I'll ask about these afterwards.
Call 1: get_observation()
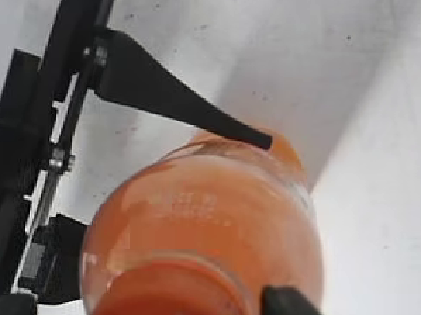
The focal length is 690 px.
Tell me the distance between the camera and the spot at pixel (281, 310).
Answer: roughly 10.7 centimetres
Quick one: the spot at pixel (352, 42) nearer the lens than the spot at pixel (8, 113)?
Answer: no
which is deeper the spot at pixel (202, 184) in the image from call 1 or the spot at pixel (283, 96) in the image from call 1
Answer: the spot at pixel (283, 96) in the image from call 1
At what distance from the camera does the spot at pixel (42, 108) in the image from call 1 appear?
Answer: roughly 23.4 centimetres
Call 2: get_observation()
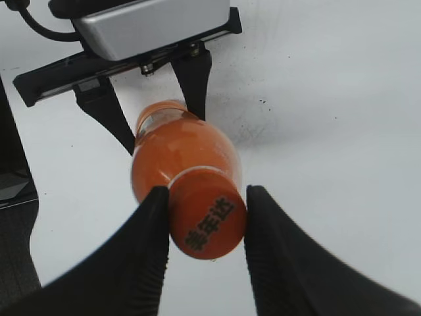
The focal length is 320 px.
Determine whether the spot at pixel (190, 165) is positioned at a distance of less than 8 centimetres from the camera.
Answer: no
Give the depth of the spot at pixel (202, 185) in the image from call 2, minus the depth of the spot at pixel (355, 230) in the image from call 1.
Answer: -24.3 centimetres
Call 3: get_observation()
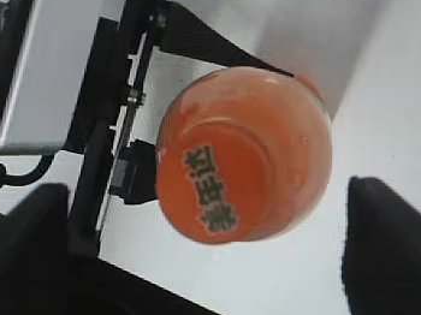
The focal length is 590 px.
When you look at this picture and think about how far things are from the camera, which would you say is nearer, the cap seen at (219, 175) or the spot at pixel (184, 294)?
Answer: the cap seen at (219, 175)
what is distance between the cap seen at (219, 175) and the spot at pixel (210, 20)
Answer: roughly 25.8 centimetres
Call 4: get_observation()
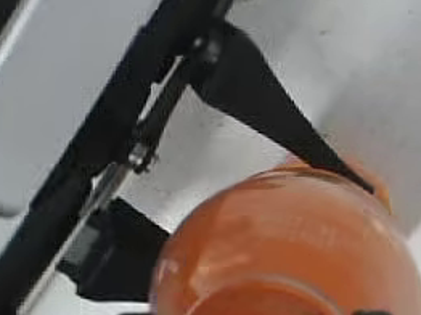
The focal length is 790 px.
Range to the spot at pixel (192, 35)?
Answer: roughly 24.9 centimetres
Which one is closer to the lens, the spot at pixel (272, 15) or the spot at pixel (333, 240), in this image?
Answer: the spot at pixel (333, 240)
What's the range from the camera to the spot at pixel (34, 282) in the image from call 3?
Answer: roughly 10.1 centimetres
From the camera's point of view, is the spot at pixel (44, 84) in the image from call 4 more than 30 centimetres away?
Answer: no
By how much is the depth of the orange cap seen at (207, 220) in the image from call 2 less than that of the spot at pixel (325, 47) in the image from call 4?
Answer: 24.2 centimetres
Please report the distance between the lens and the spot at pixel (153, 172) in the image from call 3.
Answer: roughly 29.4 centimetres
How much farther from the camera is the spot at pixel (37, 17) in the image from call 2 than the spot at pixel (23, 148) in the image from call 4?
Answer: 14.0 centimetres
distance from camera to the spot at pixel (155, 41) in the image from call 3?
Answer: roughly 28.4 centimetres
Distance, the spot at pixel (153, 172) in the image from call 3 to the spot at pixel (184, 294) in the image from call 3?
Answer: roughly 15.3 centimetres
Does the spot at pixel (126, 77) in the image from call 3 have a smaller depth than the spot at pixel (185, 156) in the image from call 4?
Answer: yes
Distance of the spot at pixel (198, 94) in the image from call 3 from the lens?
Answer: roughly 19.4 centimetres
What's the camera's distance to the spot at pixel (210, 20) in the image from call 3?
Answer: roughly 38.6 centimetres
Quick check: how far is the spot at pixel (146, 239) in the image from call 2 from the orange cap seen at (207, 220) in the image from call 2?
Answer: roughly 2.8 centimetres
